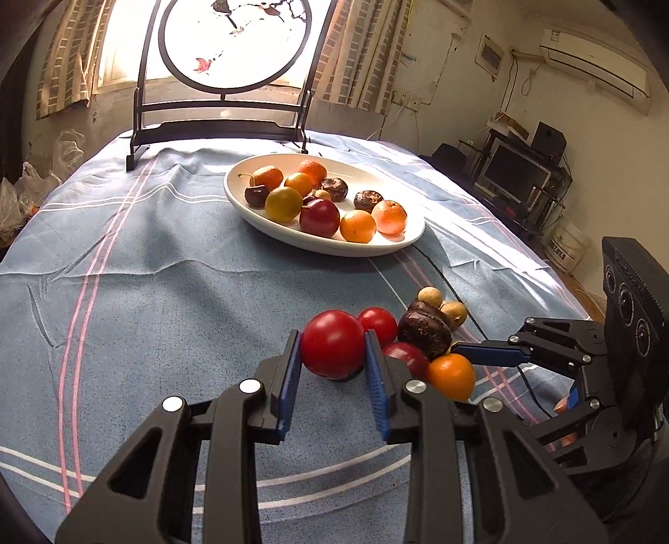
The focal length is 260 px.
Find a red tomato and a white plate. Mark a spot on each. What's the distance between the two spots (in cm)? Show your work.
Red tomato: pixel (333, 339), depth ≈ 10.8 cm
White plate: pixel (358, 180), depth ≈ 40.5 cm
Offset in the image plane ≈ 18.9 cm
Depth offset = 40.5 − 10.8 = 29.7 cm
Straight-line distance = √(offset in the image plane² + depth offset²) = √(18.9² + 29.7²) = 35.2 cm
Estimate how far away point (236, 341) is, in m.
0.16
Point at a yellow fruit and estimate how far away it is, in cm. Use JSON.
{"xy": [282, 204], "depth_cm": 25.6}
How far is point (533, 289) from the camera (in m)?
0.33
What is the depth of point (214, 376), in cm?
13.9
